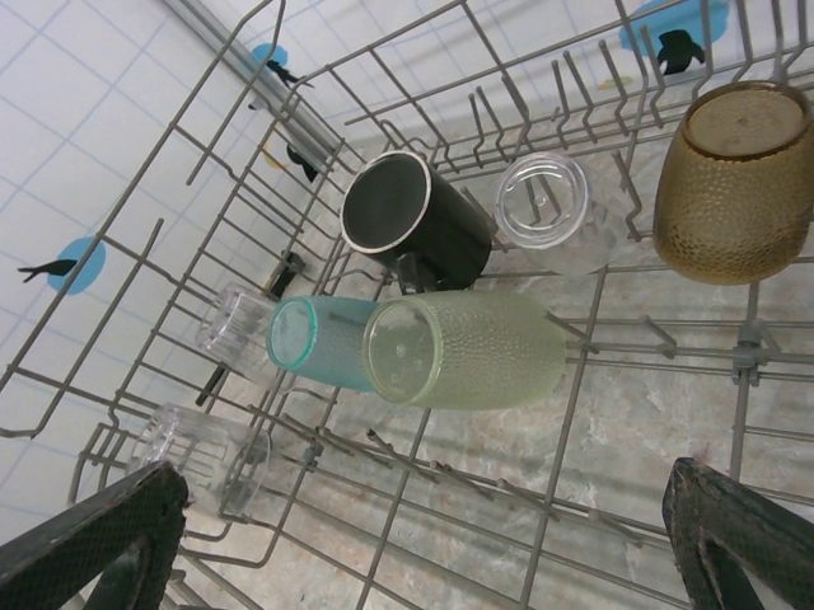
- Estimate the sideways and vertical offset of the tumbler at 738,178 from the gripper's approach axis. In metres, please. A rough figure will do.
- right 0.14 m, then up 0.03 m
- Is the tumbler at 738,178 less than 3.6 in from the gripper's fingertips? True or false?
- false
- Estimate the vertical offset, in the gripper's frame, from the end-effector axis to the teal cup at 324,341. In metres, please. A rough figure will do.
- down 0.10 m
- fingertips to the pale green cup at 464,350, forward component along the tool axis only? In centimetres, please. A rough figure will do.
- 15 cm
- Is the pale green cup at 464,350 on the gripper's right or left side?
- right
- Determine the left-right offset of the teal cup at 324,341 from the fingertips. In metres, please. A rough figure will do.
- left 0.07 m
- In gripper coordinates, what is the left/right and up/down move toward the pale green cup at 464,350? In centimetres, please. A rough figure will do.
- right 2 cm, then down 6 cm
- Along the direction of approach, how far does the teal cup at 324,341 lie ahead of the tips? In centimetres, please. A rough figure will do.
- 23 cm
